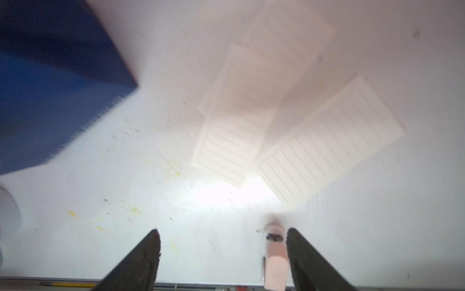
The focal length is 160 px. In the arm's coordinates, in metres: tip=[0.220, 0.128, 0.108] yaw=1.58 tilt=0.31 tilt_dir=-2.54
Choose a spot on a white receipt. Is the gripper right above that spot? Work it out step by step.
White receipt: at (352, 126)
Going straight down, the gripper lands at: (241, 169)
Gap right in the picture ~ 0.115 m
Gap up in the picture ~ 0.053 m
Picture right, in the arm's axes = (cos(yaw), sin(yaw)) = (cos(1.58), sin(1.58)) = (-0.009, 1.000)
Picture up, in the arm's axes = (-sin(yaw), cos(yaw)) = (-1.000, -0.009)
Move = gap right * picture right + gap up * picture up = 0.115 * (-0.009, 1.000) + 0.053 * (-1.000, -0.009) = (-0.054, 0.115) m
Target = tip + move = (0.220, 0.128) + (-0.054, 0.115) = (0.166, 0.243) m
Distance to move = sqrt((-0.054)**2 + 0.115**2) = 0.127 m
Lined up (within 0.02 m)? 0.127 >= 0.02, so no
